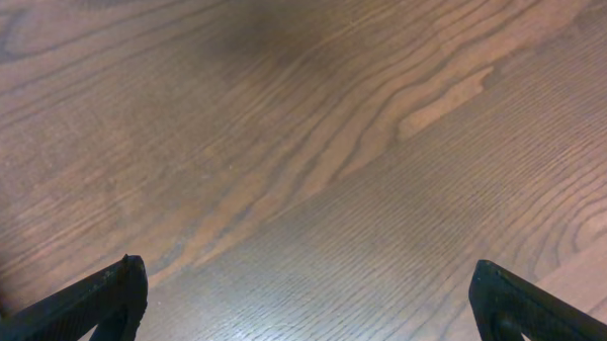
Q: How much distance lies between the surface at column 435, row 101 and the surface at column 140, row 99, point to point, in centimetres? A rough figure will do. Reply in plain English.
A: The segment joining the surface at column 435, row 101 and the surface at column 140, row 99 has a length of 28 cm.
Q: Length of the straight line joining the surface at column 99, row 258 and the surface at column 179, row 222, in centimetres? A rough figure will do. Reply in plain English.
A: Between the surface at column 99, row 258 and the surface at column 179, row 222, the distance is 7 cm.
Q: How far does the surface at column 177, row 120 lie from the point of view of this shot, in centimetres? A rough figure will do. Reply in plain English.
A: The surface at column 177, row 120 sits 30 cm from the camera.
Q: How far is the surface at column 420, row 62 from me, looking through this camera, in centimetres? A rough figure will do. Reply in plain English.
A: The image puts the surface at column 420, row 62 at a depth of 32 cm.
Q: The surface at column 436, row 248 is less than 50 cm from camera, true?
A: Yes
Q: Tell me the distance between the surface at column 420, row 62 and the surface at column 436, row 248. Give it in centimetres. A rough figure will do. Reply in plain English.
A: The surface at column 420, row 62 and the surface at column 436, row 248 are 18 cm apart.
Q: Distance of the surface at column 435, row 101 from the lens, in centimetres? A rough figure will do. Reply in plain English.
A: From where the picture was taken, the surface at column 435, row 101 is about 32 cm away.
